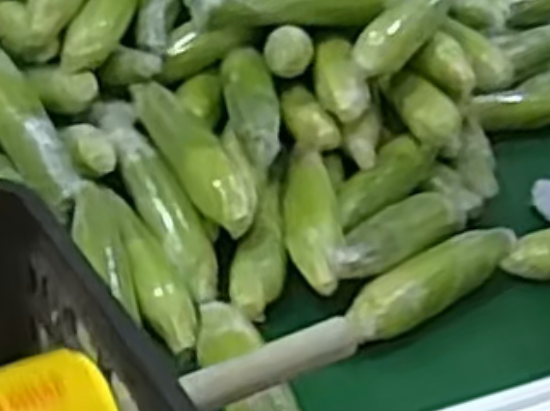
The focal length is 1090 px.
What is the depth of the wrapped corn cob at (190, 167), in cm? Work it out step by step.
Endpoints: (135, 85), (247, 231)
True size ≈ 18.9 cm
Apparent size = √((247 − 135)² + (231 − 85)²) = 184 px
Depth = focal length × true size / apparent size = 1090 × 18.9 / 184 = 112.0 cm
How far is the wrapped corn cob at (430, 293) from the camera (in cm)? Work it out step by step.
Endpoints: (354, 326), (515, 235)
True size ≈ 18.0 cm
Apparent size = √((515 − 354)² + (326 − 235)²) = 185 px
Depth = focal length × true size / apparent size = 1090 × 18.0 / 185 = 106.1 cm
